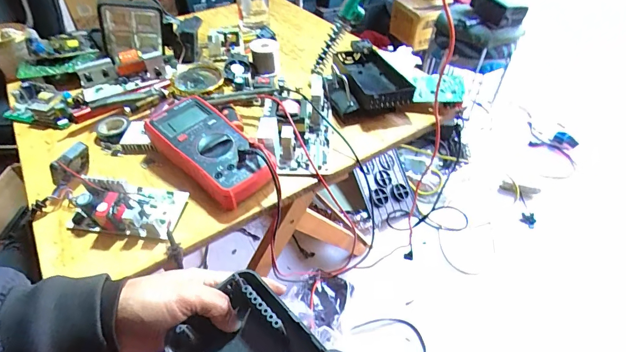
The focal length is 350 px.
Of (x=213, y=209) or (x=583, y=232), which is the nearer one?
(x=213, y=209)

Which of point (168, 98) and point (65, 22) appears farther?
point (65, 22)

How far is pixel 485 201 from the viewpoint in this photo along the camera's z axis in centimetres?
112.7

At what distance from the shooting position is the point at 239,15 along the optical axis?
2.589ft

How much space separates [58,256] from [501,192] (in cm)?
117.7

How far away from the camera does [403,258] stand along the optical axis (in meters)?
0.941

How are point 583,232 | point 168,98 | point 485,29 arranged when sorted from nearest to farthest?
point 168,98 < point 583,232 < point 485,29

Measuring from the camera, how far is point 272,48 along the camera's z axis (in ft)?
2.074

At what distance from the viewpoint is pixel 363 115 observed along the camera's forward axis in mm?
562

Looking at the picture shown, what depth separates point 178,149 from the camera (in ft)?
1.489

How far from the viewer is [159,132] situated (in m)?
0.459

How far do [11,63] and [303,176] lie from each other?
0.569 metres

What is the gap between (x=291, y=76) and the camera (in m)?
0.736

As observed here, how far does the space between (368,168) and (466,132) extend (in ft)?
1.596

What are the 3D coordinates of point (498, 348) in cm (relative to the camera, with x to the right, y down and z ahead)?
(44.5, 41.3, 84.7)

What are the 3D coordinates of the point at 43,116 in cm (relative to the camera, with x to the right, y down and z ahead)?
(-40.8, -9.1, 53.4)

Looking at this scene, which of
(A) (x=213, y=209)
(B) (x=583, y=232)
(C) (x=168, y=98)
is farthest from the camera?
(B) (x=583, y=232)

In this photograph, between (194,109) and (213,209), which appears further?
(194,109)

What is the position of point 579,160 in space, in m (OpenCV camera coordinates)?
(0.970, -0.057, 1.282)

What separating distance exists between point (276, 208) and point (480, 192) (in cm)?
90.7

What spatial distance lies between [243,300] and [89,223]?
211 millimetres

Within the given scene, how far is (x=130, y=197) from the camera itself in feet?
1.354

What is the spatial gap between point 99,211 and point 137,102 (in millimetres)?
229
